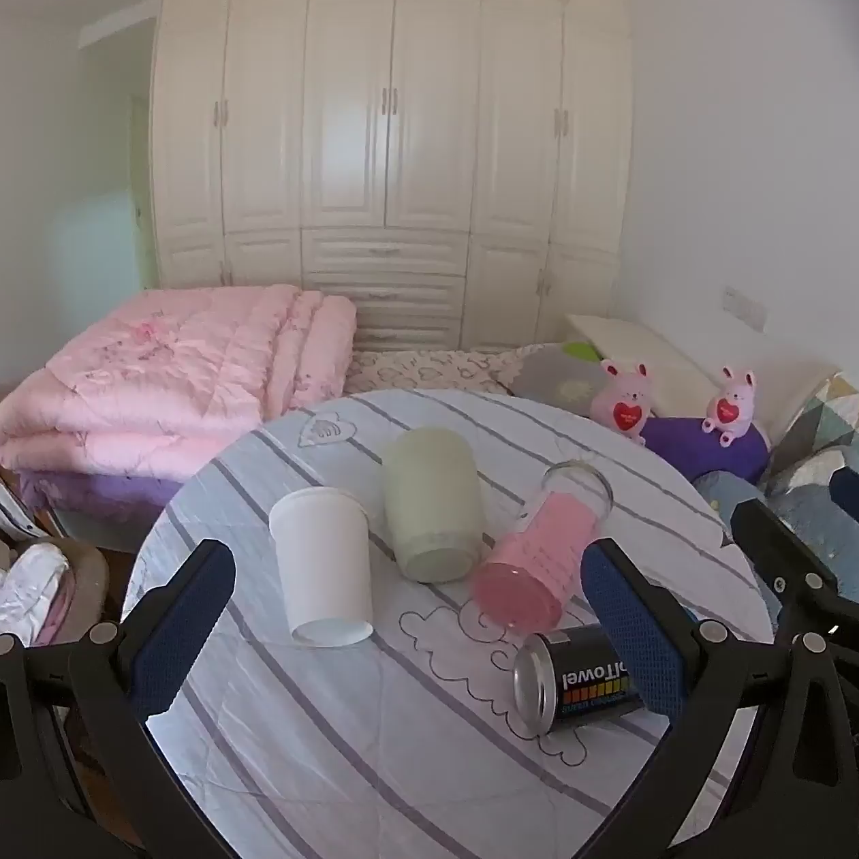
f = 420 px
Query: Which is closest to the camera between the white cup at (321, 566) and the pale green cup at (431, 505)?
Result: the white cup
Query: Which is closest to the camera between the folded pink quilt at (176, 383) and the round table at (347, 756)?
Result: the round table
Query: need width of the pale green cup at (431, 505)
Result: 7 cm
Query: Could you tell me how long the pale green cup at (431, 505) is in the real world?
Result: 12 cm
